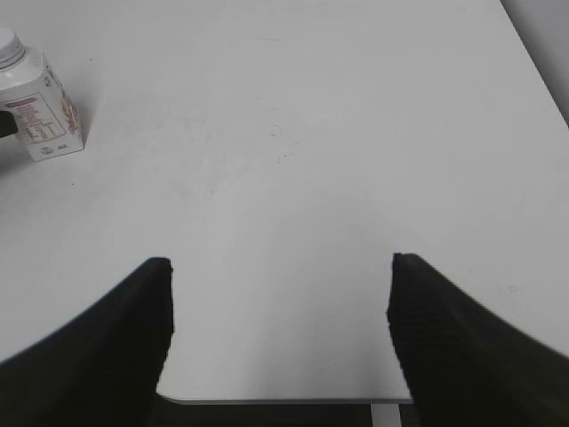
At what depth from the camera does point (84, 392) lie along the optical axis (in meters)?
0.071

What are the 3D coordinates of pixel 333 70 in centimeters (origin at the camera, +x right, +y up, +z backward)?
(5.8, 15.5, -53.4)

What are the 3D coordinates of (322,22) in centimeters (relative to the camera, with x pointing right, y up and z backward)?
(4.8, 23.6, -59.3)

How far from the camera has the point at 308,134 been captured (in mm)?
471

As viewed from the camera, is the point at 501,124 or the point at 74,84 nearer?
the point at 501,124

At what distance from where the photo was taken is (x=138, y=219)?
0.409 m

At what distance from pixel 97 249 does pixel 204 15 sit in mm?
372

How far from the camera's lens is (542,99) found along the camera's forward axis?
499 mm

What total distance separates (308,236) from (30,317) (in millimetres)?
237

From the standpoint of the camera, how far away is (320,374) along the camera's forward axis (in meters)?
0.325

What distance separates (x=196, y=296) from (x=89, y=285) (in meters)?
0.092

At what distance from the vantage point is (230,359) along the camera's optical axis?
332 mm

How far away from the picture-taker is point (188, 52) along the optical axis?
0.558 metres

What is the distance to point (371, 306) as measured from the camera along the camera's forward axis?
1.166ft

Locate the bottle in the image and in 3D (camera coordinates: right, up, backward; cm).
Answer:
(38,107), at (-22.1, 8.1, -39.3)

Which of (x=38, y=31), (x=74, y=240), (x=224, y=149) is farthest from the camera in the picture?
(x=38, y=31)

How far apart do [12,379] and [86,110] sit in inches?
19.02

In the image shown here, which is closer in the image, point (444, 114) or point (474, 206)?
point (474, 206)
